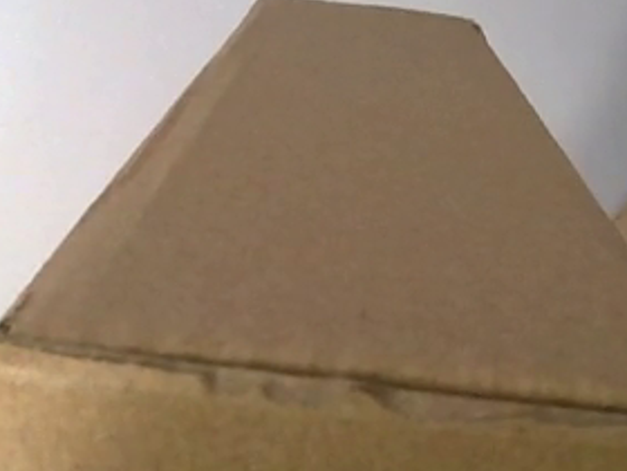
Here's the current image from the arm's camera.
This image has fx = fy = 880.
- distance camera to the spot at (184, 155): 3 in
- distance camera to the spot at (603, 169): 22 in
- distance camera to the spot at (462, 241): 3 in
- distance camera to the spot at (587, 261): 3 in
